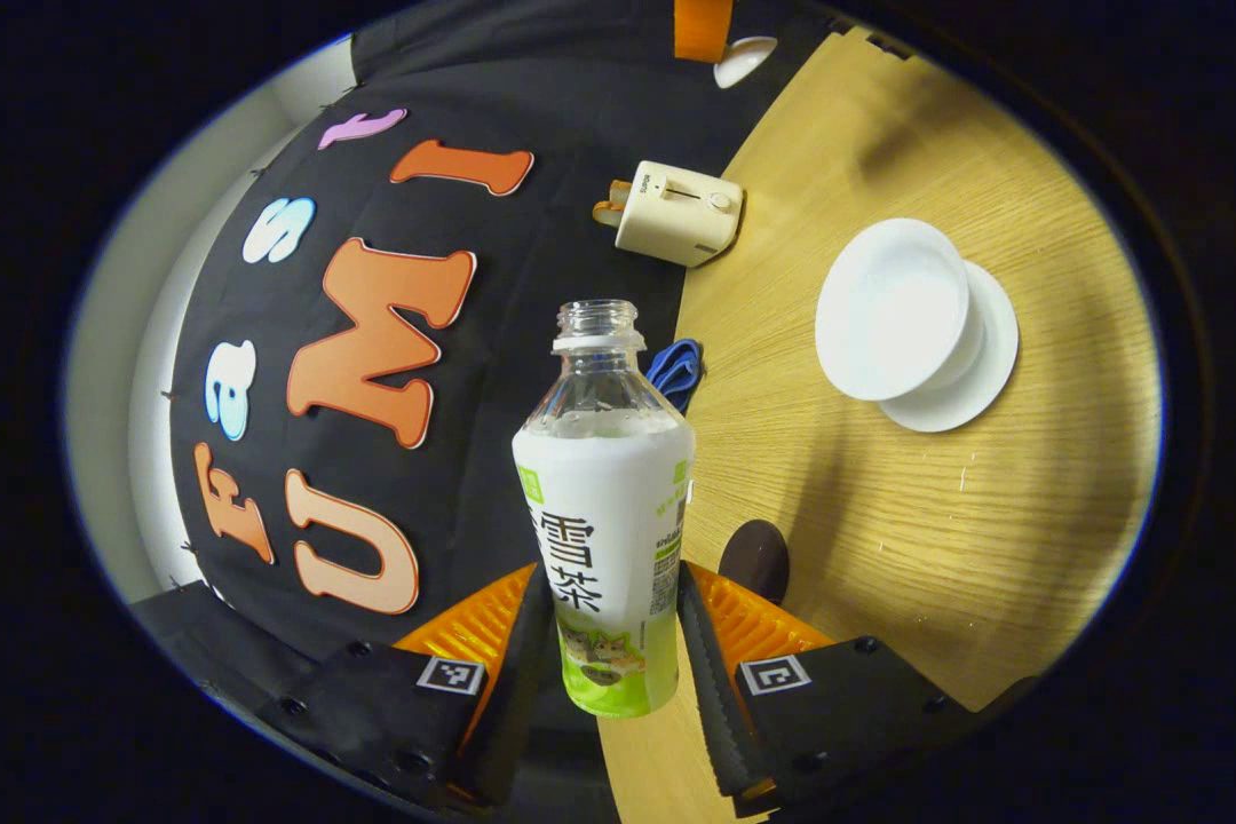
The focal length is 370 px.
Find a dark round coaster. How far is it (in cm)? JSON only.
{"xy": [755, 553], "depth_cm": 22.2}
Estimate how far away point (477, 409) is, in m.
0.541
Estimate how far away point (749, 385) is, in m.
0.311
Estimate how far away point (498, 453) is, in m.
0.552
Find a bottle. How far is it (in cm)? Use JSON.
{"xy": [603, 438], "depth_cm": 8.9}
